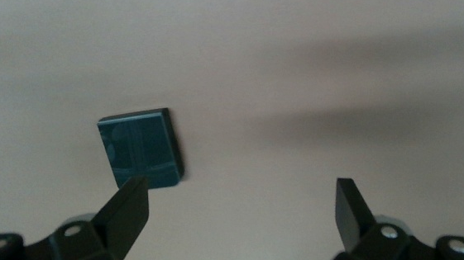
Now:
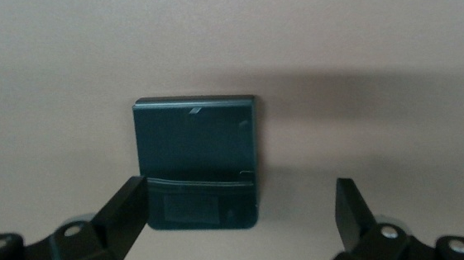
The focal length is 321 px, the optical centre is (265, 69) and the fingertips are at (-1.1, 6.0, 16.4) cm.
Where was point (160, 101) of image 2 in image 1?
[121, 116]
